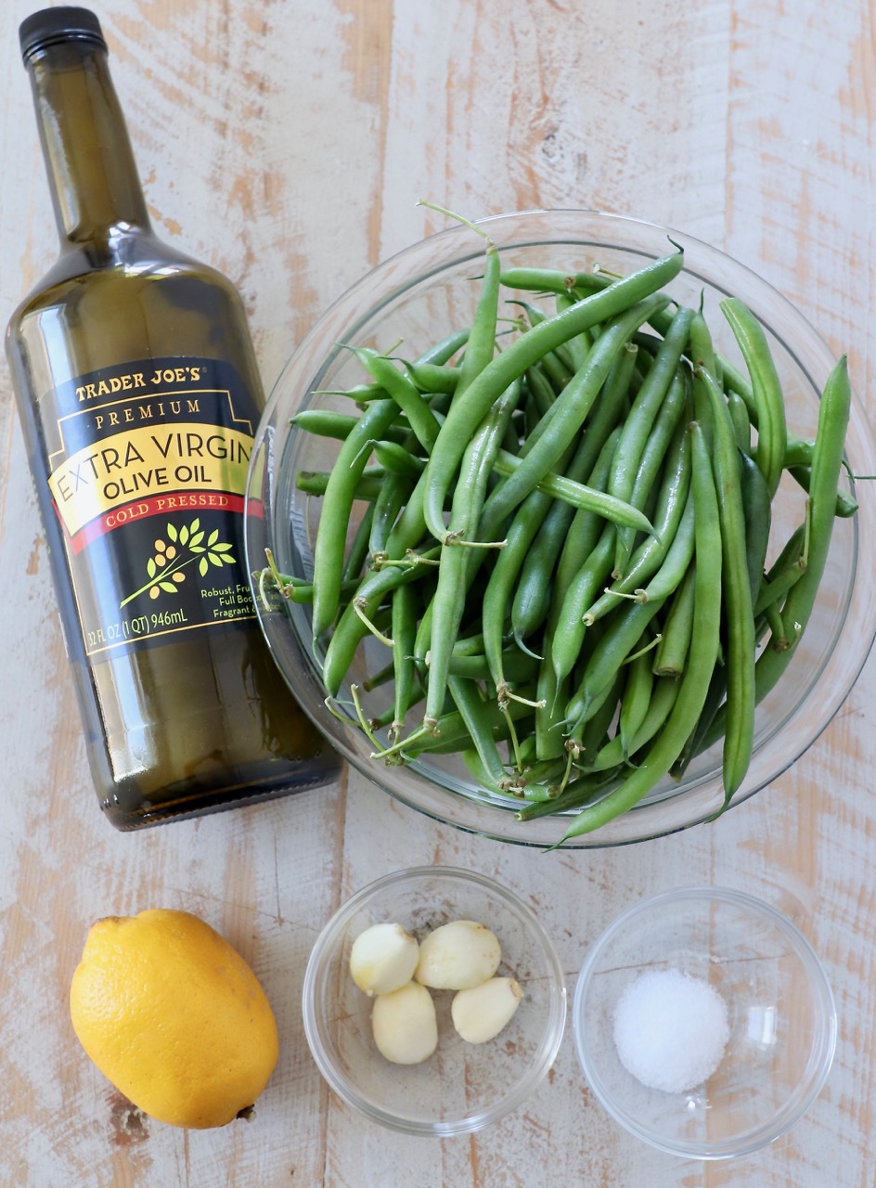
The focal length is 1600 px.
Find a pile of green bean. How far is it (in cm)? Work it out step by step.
Position in the image: (571, 541)
Edges: (409, 759), (723, 303)
Apparent size = sqrt((723 - 409)^2 + (759 - 303)^2) = 554 px
Physical size: about 17.7 cm
Depth = focal length * physical size / apparent size = 1600 * 17.7 / 554 = 51.1 cm
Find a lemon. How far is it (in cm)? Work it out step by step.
Position in the image: (173, 1017)
Edges: (98, 920), (243, 1110)
Apparent size = sqrt((243 - 98)^2 + (1110 - 920)^2) = 239 px
Physical size: about 8.3 cm
Depth = focal length * physical size / apparent size = 1600 * 8.3 / 239 = 55.6 cm
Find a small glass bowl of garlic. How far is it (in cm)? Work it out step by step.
Position in the image: (433, 1001)
Edges: (429, 866), (441, 1135)
Apparent size = sqrt((441 - 429)^2 + (1135 - 866)^2) = 269 px
Physical size: about 10.1 cm
Depth = focal length * physical size / apparent size = 1600 * 10.1 / 269 = 60.1 cm
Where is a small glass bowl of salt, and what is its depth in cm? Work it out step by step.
Position in the image: (705, 1023)
Edges: (658, 895), (751, 1151)
Apparent size = sqrt((751 - 658)^2 + (1151 - 895)^2) = 272 px
Physical size: about 10.4 cm
Depth = focal length * physical size / apparent size = 1600 * 10.4 / 272 = 61.2 cm
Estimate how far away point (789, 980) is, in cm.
61.3
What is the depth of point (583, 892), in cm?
60.3
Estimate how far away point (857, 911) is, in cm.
60.4
